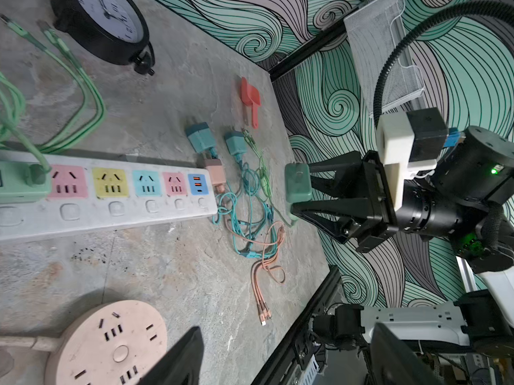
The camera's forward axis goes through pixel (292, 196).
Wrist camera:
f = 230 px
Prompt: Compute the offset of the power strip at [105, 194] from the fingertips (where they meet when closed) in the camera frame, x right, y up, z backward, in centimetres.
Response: (-21.2, 6.3, -17.0)

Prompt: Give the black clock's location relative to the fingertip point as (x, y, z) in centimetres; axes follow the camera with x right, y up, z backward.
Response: (-25.7, 29.1, -22.6)

